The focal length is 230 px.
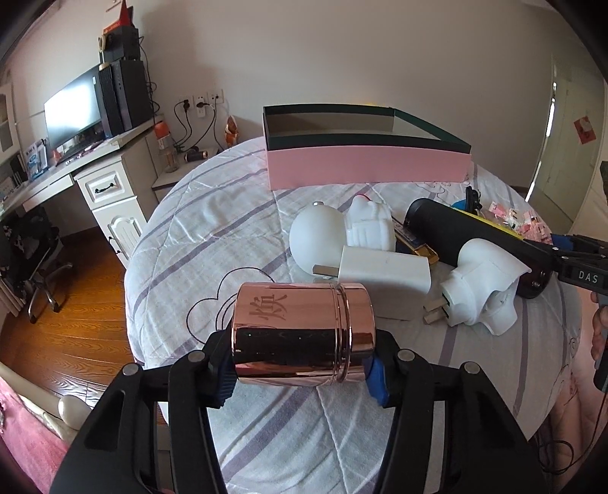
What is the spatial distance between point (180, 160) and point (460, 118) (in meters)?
1.997

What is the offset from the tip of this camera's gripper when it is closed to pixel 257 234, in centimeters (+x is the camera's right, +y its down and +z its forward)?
(-3.3, -4.7, 6.0)

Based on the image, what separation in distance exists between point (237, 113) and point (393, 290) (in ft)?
4.452

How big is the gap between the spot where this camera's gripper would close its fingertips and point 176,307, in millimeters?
82

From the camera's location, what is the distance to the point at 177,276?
157mm

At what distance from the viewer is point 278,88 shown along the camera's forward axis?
108.1 cm

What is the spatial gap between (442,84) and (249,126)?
54.67 inches

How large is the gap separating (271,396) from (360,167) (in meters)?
0.237

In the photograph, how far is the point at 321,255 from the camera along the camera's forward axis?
5.56 inches

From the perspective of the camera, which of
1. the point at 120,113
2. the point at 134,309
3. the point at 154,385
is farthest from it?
the point at 120,113

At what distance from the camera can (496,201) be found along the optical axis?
23.5 centimetres

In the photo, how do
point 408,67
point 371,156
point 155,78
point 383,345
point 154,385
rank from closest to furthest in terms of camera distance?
point 154,385 → point 383,345 → point 371,156 → point 155,78 → point 408,67

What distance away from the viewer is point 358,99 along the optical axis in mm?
1182

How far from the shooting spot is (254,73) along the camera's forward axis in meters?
0.994

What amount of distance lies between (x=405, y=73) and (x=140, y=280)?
5.514 ft

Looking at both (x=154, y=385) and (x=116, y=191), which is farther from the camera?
(x=116, y=191)

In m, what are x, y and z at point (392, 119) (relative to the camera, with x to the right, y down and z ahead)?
(0.203, -0.283, 0.422)

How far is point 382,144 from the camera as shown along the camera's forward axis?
0.759 feet

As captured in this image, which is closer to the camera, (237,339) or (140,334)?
(237,339)

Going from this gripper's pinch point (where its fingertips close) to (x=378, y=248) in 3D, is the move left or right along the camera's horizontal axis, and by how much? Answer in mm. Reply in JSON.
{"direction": "right", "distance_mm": 45}

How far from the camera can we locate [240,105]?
110.7 cm

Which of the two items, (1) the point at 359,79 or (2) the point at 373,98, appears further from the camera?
(2) the point at 373,98

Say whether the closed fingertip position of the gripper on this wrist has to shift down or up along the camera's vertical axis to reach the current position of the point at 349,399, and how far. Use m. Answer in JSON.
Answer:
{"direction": "down", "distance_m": 0.038}

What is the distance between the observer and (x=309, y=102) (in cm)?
116.5

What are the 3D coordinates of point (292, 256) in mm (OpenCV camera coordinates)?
(-5, 5, 171)

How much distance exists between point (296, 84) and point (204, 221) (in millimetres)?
1262

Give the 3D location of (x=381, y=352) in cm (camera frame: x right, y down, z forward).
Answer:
(3.2, 3.9, 7.9)
